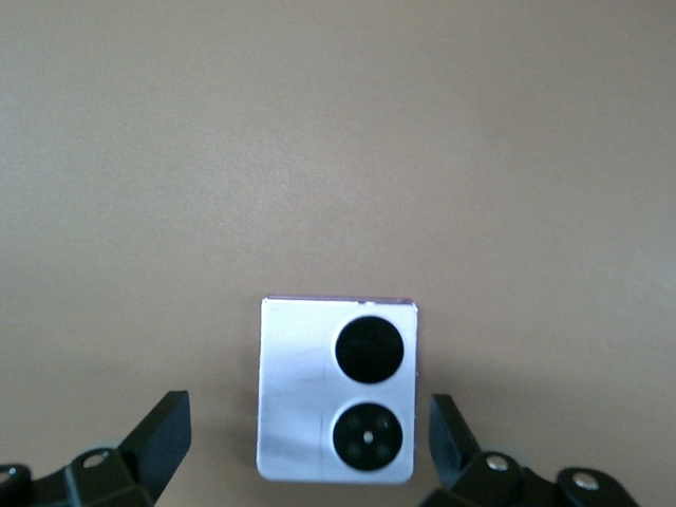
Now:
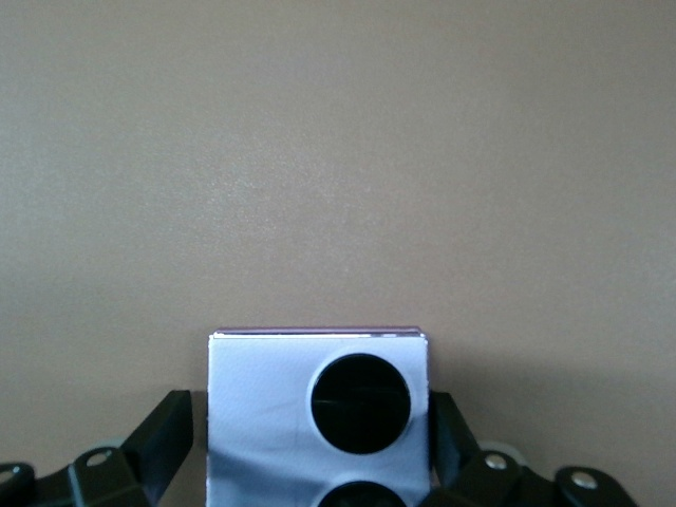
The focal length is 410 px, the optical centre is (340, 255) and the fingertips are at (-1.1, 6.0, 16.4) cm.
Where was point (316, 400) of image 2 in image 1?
[338, 347]
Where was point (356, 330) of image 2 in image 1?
[367, 299]
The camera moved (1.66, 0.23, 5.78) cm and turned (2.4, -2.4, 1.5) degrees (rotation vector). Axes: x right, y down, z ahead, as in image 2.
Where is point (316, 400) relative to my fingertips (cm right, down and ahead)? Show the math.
Match in image 1: (338, 347)
Lens distortion: small
With the camera's turn undone = (338, 347) rotated by (-2.4, 2.4, -1.5) degrees = (358, 365)
Parallax in x = 358 − 316 = 42 px
Pixels from centre = 358 − 340 = 18 px
Depth = (focal length × move right − pixels from centre × move ahead) / parallax = (410 × 1.66 − 18 × 5.78) / 42 = (680.6 − 104.04) / 42 = 576.56 / 42 = 13.7 cm
Right of the camera = (x − centre x) × depth / focal length = (316 − 340) × 13.7 / 410 = -0.8 cm
Down from the camera = (y − centre y) × depth / focal length = (400 − 255) × 13.7 / 410 = 4.8 cm
Offset = (right, down, depth) − fingertips = (-0.8, 4.8, 13.7) − (-1.1, 6.0, 16.4) = (0.3, -1.2, -2.7) cm
Is that point where the fingertips would close? maybe
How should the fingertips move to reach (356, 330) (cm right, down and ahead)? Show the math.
Match in image 1: (367, 299)
Lens distortion: small
With the camera's turn undone = (367, 299) rotated by (-2.4, 2.4, -1.5) degrees = (386, 316)
Parallax in x = 386 − 356 = 30 px
Pixels from centre = 386 − 340 = 46 px
Depth = (focal length × move right − pixels from centre × move ahead) / parallax = (410 × 1.66 − 46 × 5.78) / 30 = (680.6 − 265.88) / 30 = 414.72 / 30 = 13.8 cm
Right of the camera = (x − centre x) × depth / focal length = (356 − 340) × 13.8 / 410 = 0.5 cm
Down from the camera = (y − centre y) × depth / focal length = (330 − 255) × 13.8 / 410 = 2.5 cm
Offset = (right, down, depth) − fingertips = (0.5, 2.5, 13.8) − (-1.1, 6.0, 16.4) = (1.6, -3.5, -2.6) cm
Is that point where the fingertips would close? no
